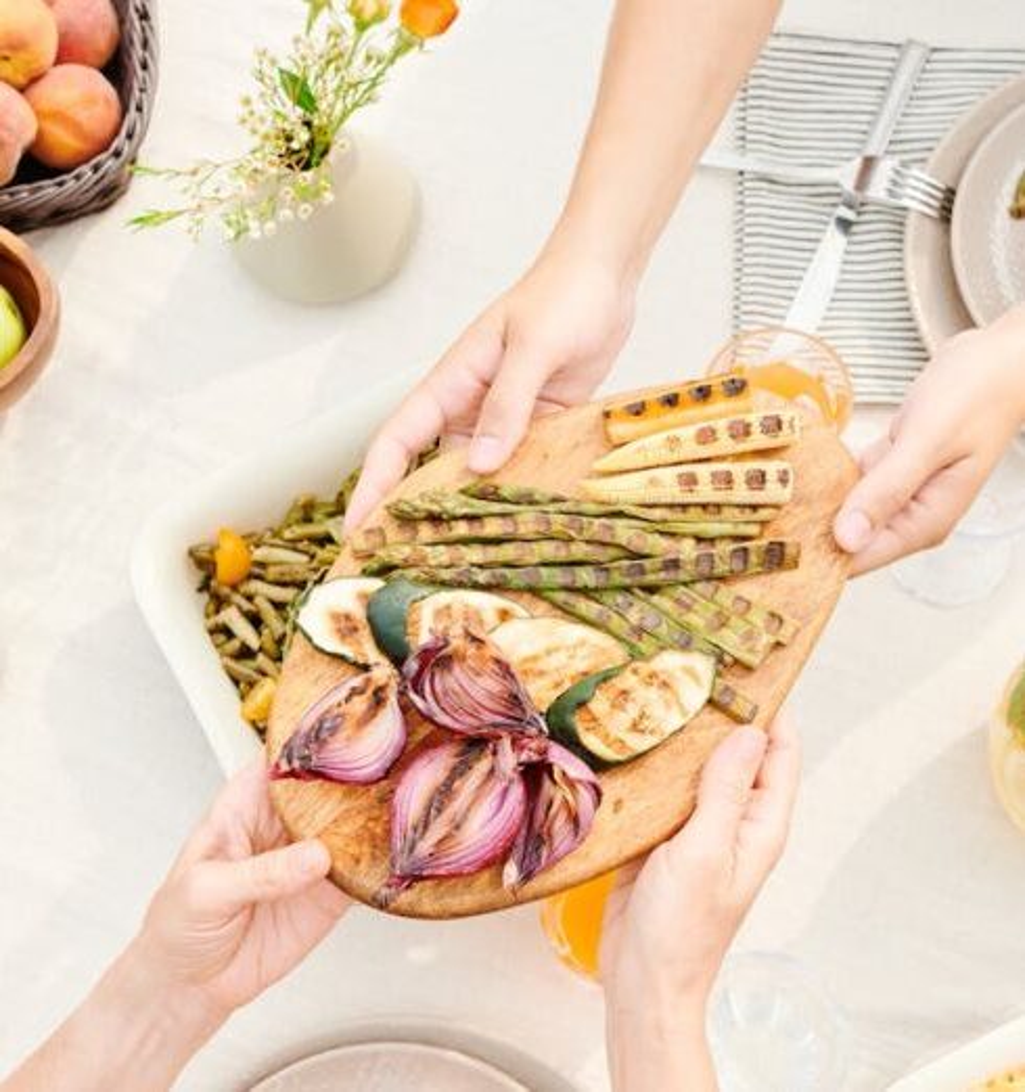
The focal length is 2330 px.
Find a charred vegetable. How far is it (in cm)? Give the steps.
Location: (634, 567)
Opposite edges: (413, 580), (798, 555)
Span in the image = √((798 - 413)² + (580 - 555)²) = 386 px
Real span ≈ 22.9 cm
Distance = focal length · real span / span in the image = 2330 · 22.9 / 386 = 138.2 cm
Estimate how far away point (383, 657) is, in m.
1.368
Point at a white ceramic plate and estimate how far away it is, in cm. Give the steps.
Location: (241, 511)
Opposite edges: (174, 674), (400, 373)
Span in the image = √((400 - 174)² + (674 - 373)²) = 376 px
Real span ≈ 24.4 cm
Distance = focal length · real span / span in the image = 2330 · 24.4 / 376 = 151.2 cm
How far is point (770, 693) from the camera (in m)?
1.363
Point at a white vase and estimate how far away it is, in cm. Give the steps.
Location: (342, 231)
Opposite edges: (275, 293), (406, 170)
Span in the image = √((406 - 275)² + (293 - 170)²) = 180 px
Real span ≈ 12.3 cm
Distance = focal length · real span / span in the image = 2330 · 12.3 / 180 = 159.2 cm
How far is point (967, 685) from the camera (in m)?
1.526
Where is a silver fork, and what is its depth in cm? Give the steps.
Location: (852, 178)
Opposite edges: (703, 155), (954, 195)
Span in the image = √((954 - 703)² + (195 - 155)²) = 254 px
Real span ≈ 17.3 cm
Distance = focal length · real span / span in the image = 2330 · 17.3 / 254 = 158.7 cm
